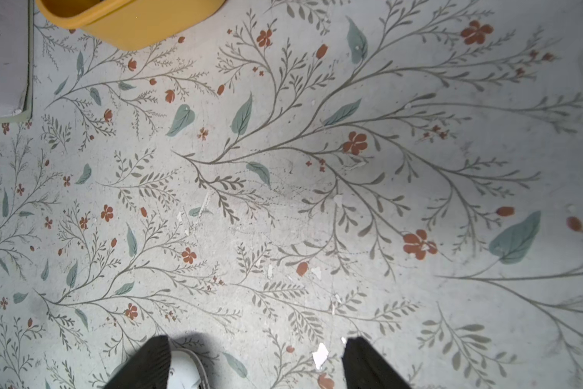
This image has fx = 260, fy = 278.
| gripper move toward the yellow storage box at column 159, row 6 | Left: 8 centimeters; up: 12 centimeters; forward: 17 centimeters |
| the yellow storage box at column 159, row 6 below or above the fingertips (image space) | Above |
